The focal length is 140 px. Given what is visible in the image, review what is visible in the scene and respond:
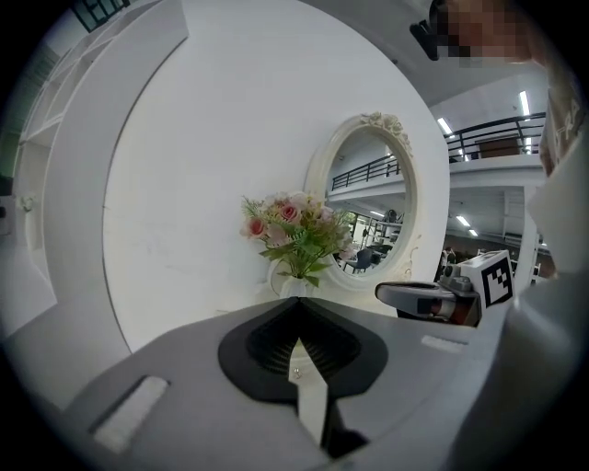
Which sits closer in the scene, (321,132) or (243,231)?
(243,231)

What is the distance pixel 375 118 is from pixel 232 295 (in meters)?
0.789

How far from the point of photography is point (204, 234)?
360 mm

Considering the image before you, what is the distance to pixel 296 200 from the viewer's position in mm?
221

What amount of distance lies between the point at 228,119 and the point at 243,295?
1.826ft

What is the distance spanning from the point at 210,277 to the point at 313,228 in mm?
355

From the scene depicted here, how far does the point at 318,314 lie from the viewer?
0.079 m

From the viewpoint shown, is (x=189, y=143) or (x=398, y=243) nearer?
(x=189, y=143)

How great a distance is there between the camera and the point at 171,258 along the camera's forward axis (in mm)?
340

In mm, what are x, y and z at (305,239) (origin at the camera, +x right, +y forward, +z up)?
(15, 242, -10)

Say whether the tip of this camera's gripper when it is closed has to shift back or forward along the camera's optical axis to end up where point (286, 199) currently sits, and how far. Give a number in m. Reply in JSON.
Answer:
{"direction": "forward", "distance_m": 0.118}

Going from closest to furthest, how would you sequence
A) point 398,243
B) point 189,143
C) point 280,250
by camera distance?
point 280,250 < point 189,143 < point 398,243

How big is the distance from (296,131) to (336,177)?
192 millimetres

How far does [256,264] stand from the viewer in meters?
0.413

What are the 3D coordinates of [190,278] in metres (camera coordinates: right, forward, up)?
(-0.331, 0.364, -0.140)

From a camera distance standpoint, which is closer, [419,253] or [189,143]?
[189,143]

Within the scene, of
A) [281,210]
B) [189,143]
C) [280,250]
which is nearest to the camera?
[281,210]

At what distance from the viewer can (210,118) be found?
0.307 metres

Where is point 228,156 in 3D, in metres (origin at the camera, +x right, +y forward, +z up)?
(-0.191, 0.342, 0.219)

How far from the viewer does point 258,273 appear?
417mm

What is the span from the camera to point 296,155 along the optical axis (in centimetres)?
38.2

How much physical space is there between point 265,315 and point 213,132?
479 millimetres

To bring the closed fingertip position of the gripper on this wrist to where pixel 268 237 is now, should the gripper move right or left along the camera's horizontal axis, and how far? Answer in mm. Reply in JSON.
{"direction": "left", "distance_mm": 55}

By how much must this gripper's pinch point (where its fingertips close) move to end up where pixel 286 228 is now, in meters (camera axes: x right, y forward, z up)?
(-0.023, 0.108, 0.062)

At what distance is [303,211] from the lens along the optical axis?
0.778ft

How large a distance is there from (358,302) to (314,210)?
43.9 centimetres

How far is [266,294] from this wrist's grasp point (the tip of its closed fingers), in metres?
0.319
